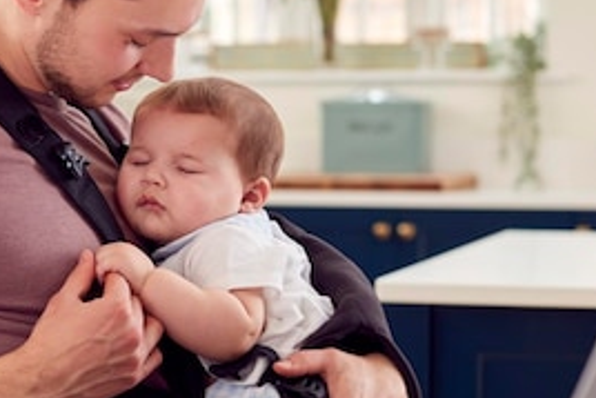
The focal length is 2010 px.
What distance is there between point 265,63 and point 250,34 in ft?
0.80

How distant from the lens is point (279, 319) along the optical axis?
2265 millimetres

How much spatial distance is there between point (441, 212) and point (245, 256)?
3645mm

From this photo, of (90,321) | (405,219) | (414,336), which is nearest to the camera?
(90,321)

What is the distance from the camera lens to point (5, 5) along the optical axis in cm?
216

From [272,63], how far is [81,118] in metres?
4.34

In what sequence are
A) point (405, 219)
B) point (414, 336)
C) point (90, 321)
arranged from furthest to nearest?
point (405, 219), point (414, 336), point (90, 321)

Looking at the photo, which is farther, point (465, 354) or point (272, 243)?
point (465, 354)

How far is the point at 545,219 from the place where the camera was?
5.84 m

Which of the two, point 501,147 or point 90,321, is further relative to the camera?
point 501,147

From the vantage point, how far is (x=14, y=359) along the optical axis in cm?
198

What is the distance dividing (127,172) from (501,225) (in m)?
3.61

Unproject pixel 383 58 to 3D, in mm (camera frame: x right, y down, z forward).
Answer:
(280, -460, 6658)

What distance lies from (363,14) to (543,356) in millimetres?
3665

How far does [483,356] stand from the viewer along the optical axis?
10.7ft

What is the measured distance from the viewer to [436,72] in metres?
6.58

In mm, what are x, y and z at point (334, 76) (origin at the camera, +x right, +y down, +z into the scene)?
(120, -400, 6619)

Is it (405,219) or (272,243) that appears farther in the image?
(405,219)

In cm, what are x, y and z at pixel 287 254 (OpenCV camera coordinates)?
(-1, 6, 231)

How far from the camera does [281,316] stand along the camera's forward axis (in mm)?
2265

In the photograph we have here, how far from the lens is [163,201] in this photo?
2288 millimetres

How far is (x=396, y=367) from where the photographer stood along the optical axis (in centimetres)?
223

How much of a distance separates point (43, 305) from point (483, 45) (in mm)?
4635
